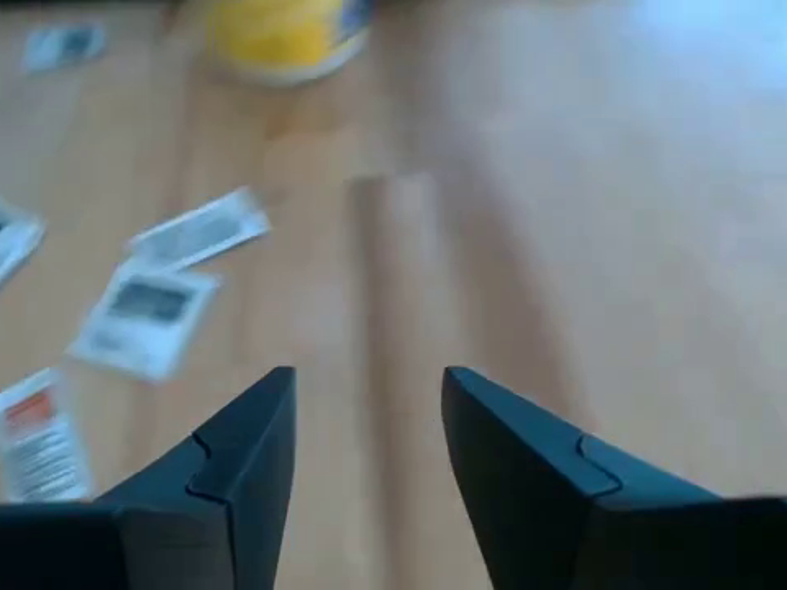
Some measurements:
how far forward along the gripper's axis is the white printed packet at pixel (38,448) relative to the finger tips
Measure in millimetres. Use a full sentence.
Looking down the gripper's axis, the fingertips are behind the white printed packet at pixel (38,448) by 82 mm.

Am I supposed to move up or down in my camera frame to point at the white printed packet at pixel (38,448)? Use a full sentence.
Seen from the hand camera, aiming at the white printed packet at pixel (38,448) calls for a shift down.

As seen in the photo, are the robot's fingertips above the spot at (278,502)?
Yes.

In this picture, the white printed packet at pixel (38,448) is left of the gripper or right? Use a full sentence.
In this image, the white printed packet at pixel (38,448) sits on the gripper's left.

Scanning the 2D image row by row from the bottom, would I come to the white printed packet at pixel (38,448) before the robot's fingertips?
Yes.

